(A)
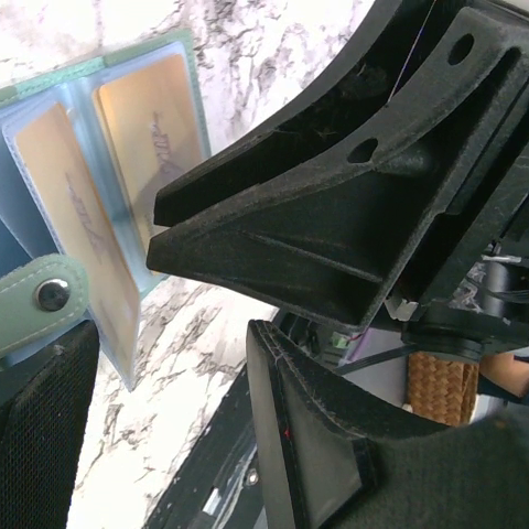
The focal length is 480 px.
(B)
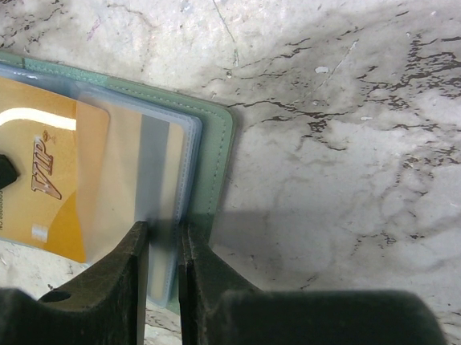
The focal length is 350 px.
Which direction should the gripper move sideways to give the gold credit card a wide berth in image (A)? right
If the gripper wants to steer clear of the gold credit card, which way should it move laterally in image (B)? right
